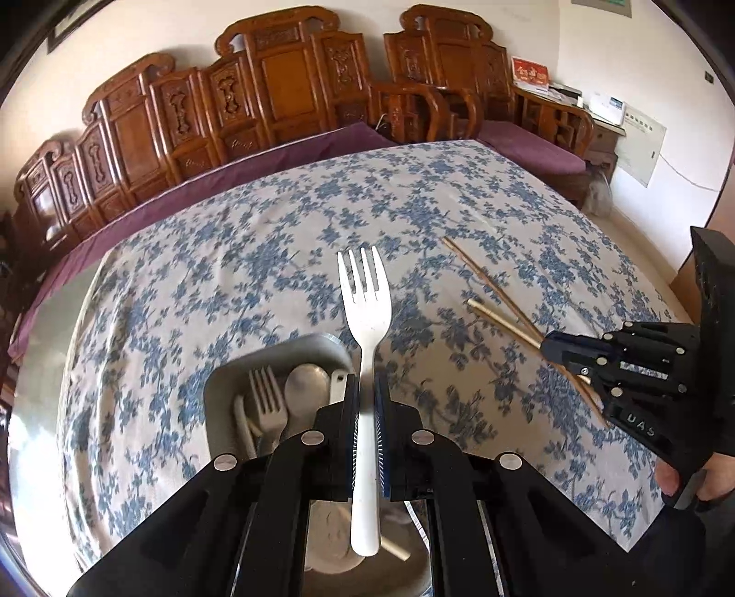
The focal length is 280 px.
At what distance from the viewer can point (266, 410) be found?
0.227 m

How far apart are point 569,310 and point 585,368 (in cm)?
17.8

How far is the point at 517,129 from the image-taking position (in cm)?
99.2

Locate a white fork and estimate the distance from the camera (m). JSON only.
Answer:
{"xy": [364, 320], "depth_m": 0.147}

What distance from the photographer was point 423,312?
29.1 cm

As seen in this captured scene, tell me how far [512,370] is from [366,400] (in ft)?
0.595

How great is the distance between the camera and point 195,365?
26.9 centimetres

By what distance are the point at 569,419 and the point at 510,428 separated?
6.7 cm

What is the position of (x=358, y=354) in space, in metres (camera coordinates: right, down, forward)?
(-0.008, 0.040, 0.266)

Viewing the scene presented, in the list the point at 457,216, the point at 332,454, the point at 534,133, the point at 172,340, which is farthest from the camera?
the point at 534,133

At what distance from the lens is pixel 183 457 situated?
0.676ft

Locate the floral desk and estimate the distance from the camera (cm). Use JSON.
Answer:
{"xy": [229, 257], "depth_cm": 37.3}

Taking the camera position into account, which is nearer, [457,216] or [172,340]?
[172,340]

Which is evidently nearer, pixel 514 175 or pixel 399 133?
pixel 514 175

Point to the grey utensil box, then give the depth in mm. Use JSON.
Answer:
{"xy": [220, 380], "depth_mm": 209}

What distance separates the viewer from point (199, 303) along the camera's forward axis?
0.323 m

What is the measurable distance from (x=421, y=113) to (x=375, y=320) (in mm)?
878

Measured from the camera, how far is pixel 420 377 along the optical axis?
0.814 ft

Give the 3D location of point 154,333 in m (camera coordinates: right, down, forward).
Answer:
(-0.281, 0.028, 0.295)

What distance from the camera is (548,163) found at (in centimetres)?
76.5
